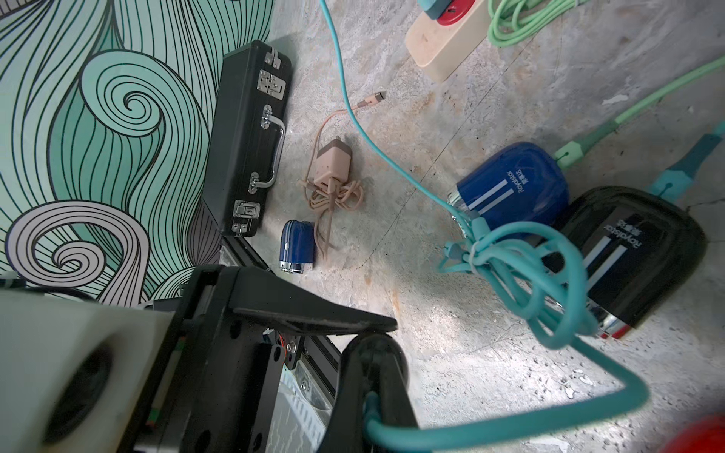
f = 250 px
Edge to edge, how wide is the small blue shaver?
about 4.9 centimetres
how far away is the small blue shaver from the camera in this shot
about 34.3 centimetres
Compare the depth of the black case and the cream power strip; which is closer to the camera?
the cream power strip
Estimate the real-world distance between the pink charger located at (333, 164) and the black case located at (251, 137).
about 20.5 centimetres
